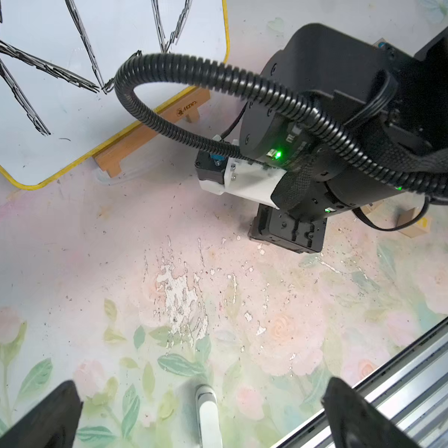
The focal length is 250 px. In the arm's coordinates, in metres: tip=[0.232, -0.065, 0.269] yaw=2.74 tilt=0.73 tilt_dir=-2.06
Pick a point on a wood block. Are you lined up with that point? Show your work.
Wood block: pixel (183, 109)
Going straight down, the gripper lands at: (187, 330)
Gap right in the picture ~ -0.009 m
Gap up in the picture ~ 0.284 m
Picture right, in the arm's axes = (cos(yaw), sin(yaw)) = (cos(2.74), sin(2.74)) = (-0.920, 0.391)
Picture up, in the arm's axes = (-sin(yaw), cos(yaw)) = (-0.391, -0.920)
Move = gap right * picture right + gap up * picture up = -0.009 * (-0.920, 0.391) + 0.284 * (-0.391, -0.920) = (-0.103, -0.265) m
New position = tip + move = (0.232, -0.065) + (-0.103, -0.265) = (0.129, -0.330) m
Distance to move = sqrt((-0.103)**2 + (-0.265)**2) = 0.284 m
Lined up (within 0.02 m)? 0.284 >= 0.02, so no
